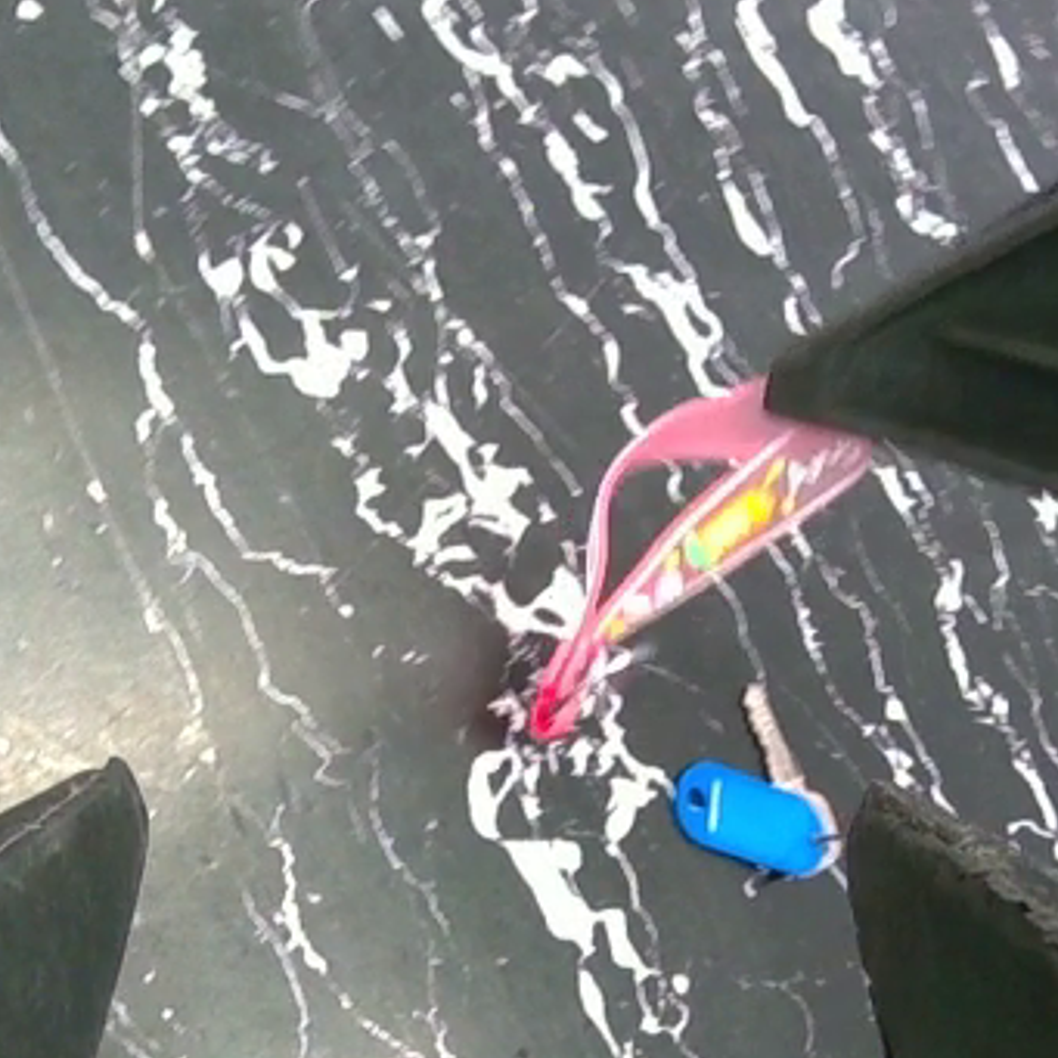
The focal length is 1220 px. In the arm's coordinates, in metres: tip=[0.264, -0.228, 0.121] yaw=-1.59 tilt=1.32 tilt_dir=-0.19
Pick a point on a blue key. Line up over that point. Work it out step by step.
Blue key: at (743, 817)
Spot straight below the gripper: (180, 932)
Gap right in the image ~ 0.141 m
Gap up in the image ~ 0.043 m
Image right, in the arm's axes = (cos(yaw), sin(yaw)) = (cos(-1.59), sin(-1.59)) = (-0.019, -1.000)
Image up, in the arm's axes = (-sin(yaw), cos(yaw)) = (1.000, -0.019)
Move = gap right * image right + gap up * image up = 0.141 * (-0.019, -1.000) + 0.043 * (1.000, -0.019) = (0.040, -0.142) m
New position = tip + move = (0.264, -0.228) + (0.040, -0.142) = (0.304, -0.370) m
Length of the move = sqrt(0.040**2 + (-0.142)**2) = 0.148 m
Lined up before moving (within 0.02 m)? 0.148 >= 0.02, so no
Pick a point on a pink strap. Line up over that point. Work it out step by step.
Pink strap: at (789, 466)
Spot straight below the gripper: (180, 932)
Gap right in the image ~ 0.094 m
Gap up in the image ~ 0.096 m
Image right, in the arm's axes = (cos(yaw), sin(yaw)) = (cos(-1.59), sin(-1.59)) = (-0.019, -1.000)
Image up, in the arm's axes = (-sin(yaw), cos(yaw)) = (1.000, -0.019)
Move = gap right * image right + gap up * image up = 0.094 * (-0.019, -1.000) + 0.096 * (1.000, -0.019) = (0.094, -0.096) m
New position = tip + move = (0.264, -0.228) + (0.094, -0.096) = (0.358, -0.324) m
Length of the move = sqrt(0.094**2 + (-0.096)**2) = 0.134 m
Lined up before moving (within 0.02 m)? 0.134 >= 0.02, so no
